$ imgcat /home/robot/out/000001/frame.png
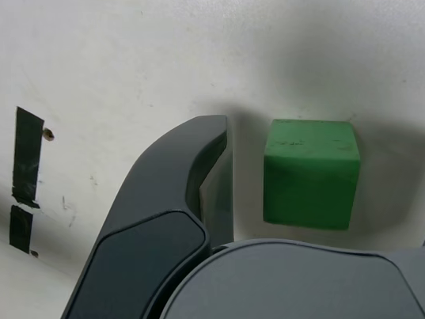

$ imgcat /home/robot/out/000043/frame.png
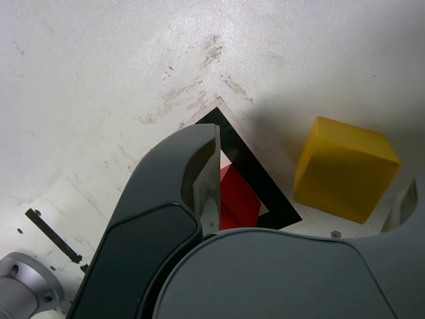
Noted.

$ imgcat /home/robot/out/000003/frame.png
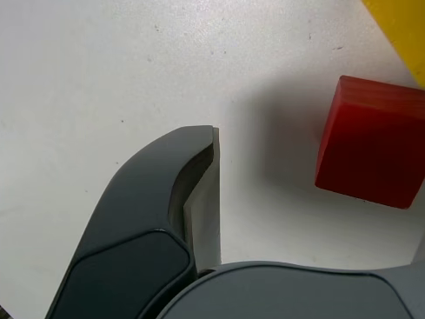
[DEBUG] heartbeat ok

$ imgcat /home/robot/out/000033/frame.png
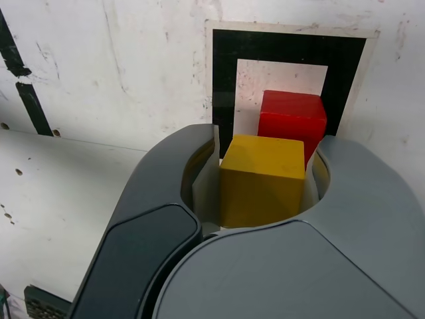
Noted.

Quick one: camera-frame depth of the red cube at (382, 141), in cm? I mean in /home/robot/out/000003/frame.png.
13.1

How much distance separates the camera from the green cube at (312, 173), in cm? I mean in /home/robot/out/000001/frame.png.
11.6

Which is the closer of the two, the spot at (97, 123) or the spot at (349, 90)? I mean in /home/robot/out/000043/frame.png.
spot at (349, 90)

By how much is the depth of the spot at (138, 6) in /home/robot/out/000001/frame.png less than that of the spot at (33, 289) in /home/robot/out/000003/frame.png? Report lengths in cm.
20.7

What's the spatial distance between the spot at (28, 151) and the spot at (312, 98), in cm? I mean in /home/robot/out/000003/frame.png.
21.2

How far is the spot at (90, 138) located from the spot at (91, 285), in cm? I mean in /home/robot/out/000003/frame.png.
17.8

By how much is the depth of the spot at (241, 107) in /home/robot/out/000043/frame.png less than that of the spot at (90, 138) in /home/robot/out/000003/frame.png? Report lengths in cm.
6.4

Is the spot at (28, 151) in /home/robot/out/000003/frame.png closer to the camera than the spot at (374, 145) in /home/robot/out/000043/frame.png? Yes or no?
No

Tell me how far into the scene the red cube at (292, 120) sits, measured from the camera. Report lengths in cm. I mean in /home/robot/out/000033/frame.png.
15.5

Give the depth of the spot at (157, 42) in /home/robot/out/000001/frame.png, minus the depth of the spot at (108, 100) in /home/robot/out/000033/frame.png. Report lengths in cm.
-6.6

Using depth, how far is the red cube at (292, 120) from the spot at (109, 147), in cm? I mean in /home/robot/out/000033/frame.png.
18.2

